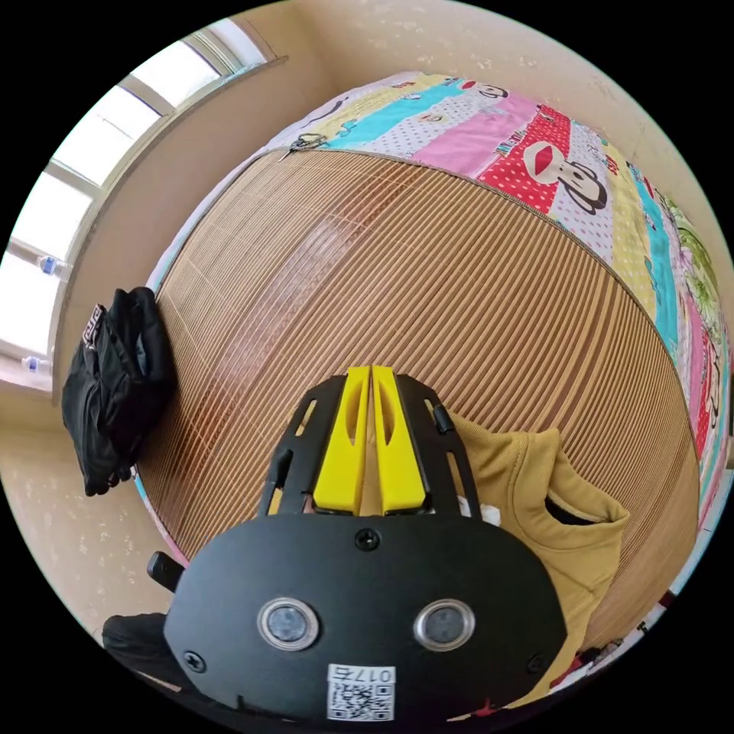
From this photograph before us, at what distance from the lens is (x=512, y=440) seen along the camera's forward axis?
116 millimetres

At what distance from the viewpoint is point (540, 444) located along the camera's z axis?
0.109m

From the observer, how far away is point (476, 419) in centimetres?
13.2

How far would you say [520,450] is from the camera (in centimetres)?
11.3

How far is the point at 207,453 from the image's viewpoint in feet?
0.614

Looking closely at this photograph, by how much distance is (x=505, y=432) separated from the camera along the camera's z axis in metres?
0.120

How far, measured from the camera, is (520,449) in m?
0.113

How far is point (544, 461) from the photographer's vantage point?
10.6 cm

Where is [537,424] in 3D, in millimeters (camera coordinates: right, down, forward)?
(118, 34, 115)

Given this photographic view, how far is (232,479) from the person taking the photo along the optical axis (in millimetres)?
172
